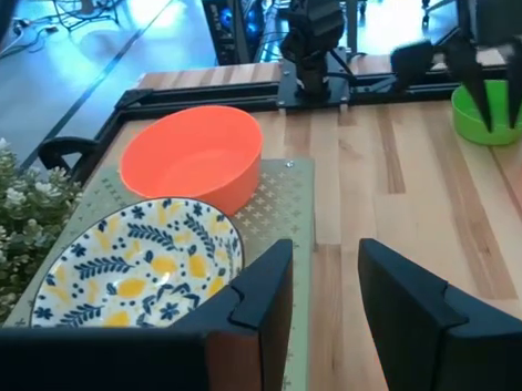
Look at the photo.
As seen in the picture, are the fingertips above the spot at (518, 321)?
Yes.
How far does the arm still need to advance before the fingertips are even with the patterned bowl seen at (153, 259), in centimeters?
Still 12.5 cm.
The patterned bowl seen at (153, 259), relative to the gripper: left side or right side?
My answer: left.
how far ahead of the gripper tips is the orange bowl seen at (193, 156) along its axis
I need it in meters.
0.250 m or so.
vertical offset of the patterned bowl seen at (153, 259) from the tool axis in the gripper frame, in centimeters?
It's 7.4 cm down in the gripper's frame.
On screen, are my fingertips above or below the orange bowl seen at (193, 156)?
In the 2D image, the fingertips are below the orange bowl seen at (193, 156).
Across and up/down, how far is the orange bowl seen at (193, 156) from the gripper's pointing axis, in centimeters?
Move 11.2 cm left and 3.0 cm down.
